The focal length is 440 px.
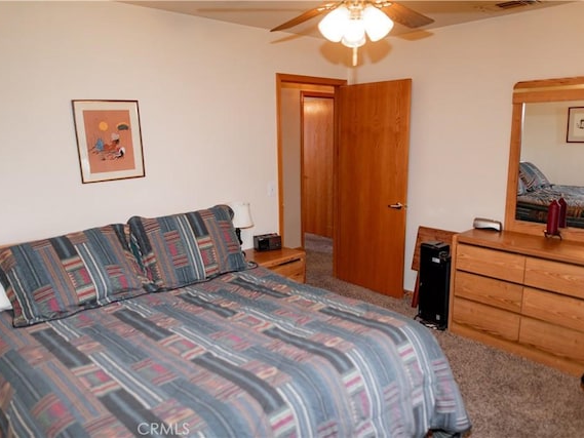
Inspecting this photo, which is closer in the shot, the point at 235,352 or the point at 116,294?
the point at 235,352

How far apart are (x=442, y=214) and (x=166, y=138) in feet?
8.06

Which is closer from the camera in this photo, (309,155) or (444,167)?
(444,167)

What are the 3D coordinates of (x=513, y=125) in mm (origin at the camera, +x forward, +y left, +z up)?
(3371, -1700, 716)

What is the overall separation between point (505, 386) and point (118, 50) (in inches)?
131

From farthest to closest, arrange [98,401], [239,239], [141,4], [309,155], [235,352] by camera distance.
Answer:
[309,155], [239,239], [141,4], [235,352], [98,401]

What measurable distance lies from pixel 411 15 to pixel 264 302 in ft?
5.40

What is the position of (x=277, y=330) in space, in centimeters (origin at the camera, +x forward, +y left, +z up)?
(211, 7, -53)

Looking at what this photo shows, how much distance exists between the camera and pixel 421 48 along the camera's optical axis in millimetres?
3913

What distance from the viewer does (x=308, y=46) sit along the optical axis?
4104 mm

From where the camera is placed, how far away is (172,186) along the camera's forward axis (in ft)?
11.1

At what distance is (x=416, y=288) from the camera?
13.0 ft

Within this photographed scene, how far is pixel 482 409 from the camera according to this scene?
252 centimetres

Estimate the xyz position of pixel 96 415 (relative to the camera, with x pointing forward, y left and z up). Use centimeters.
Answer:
(151, 66, -67)

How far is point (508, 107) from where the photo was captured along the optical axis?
3.41 metres

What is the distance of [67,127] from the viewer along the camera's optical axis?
2.83 m

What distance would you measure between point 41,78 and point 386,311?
245 cm

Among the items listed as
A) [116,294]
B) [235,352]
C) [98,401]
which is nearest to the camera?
[98,401]

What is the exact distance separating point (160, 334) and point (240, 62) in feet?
7.82

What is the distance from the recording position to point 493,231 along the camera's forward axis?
3.49 m

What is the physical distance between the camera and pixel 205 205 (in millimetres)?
3587

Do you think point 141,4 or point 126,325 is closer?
point 126,325

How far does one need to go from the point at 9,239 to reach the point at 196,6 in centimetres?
194
